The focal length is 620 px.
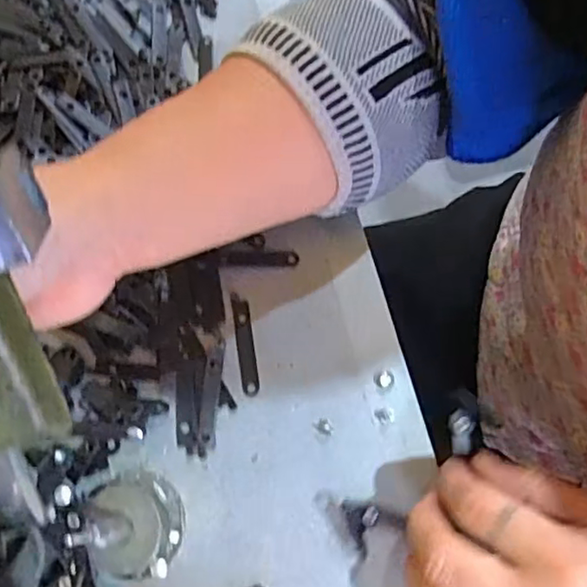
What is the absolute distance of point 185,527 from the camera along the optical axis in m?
0.302

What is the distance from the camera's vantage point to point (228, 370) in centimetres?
32.1

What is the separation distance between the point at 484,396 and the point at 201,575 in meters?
0.240

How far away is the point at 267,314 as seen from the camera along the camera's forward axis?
330 millimetres

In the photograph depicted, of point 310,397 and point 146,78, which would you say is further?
point 146,78

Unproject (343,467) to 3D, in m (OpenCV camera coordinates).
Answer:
(0.025, 0.086, 0.307)

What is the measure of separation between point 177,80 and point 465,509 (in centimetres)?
27.9

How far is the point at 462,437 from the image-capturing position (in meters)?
0.303

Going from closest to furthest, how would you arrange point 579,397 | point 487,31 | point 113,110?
1. point 487,31
2. point 579,397
3. point 113,110

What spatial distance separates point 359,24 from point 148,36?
152mm

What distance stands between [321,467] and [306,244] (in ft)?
0.384

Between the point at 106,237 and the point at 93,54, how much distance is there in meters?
0.173

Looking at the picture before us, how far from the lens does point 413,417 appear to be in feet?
1.021

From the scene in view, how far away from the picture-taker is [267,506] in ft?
0.994

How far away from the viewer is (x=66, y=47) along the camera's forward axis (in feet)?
1.223

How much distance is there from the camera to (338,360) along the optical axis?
12.64 inches

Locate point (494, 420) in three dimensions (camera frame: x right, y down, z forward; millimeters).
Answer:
(141, 89, 437)

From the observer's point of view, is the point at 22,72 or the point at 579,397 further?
the point at 22,72

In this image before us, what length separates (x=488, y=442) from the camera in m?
0.451

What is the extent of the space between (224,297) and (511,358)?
0.200 meters

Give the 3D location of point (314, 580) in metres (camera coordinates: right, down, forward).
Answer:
(0.010, 0.134, 0.292)

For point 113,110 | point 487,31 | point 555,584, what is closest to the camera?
point 555,584
